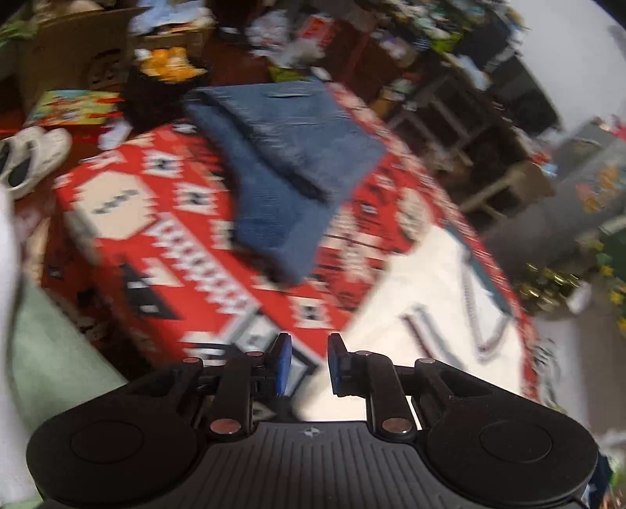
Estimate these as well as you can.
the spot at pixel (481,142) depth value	1.6 m
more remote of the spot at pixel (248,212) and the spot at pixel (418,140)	The spot at pixel (418,140)
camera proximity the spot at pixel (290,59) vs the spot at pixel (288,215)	The spot at pixel (288,215)
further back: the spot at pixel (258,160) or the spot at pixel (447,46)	The spot at pixel (447,46)
